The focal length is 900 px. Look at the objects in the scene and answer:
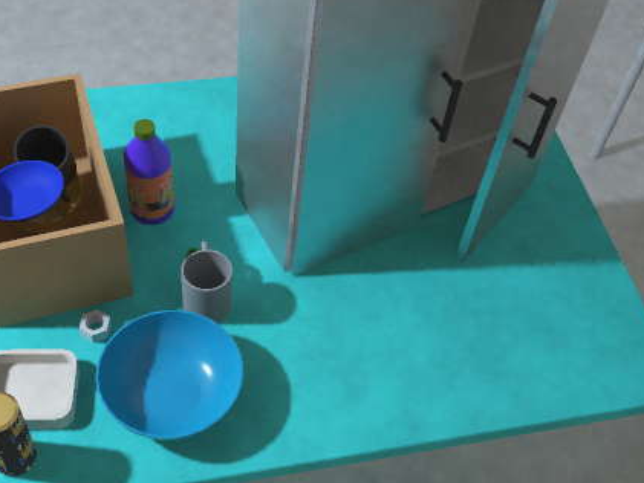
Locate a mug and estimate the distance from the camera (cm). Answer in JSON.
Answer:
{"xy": [48, 150], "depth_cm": 137.6}

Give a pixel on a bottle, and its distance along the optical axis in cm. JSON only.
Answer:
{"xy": [149, 175], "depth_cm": 130.9}

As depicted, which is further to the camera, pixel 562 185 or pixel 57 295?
pixel 562 185

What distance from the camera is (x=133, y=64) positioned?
264.3 cm

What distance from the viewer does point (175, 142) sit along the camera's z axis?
1511mm

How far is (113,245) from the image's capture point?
47.69 inches

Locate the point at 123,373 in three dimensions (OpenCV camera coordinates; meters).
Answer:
(-0.270, 0.180, 1.216)

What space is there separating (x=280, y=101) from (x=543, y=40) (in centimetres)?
32.8

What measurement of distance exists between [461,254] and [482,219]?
7.5cm

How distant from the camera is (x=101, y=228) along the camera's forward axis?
1176 mm

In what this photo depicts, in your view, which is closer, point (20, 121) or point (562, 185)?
point (20, 121)

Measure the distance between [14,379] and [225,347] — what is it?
289 mm

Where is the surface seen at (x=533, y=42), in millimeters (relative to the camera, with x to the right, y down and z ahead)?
(249, -235, 1070)

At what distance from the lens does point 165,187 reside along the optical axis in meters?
1.350

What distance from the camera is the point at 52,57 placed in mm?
2632

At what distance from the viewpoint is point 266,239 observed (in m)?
1.388

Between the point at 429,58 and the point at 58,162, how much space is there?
0.598m

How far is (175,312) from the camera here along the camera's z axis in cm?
123.4
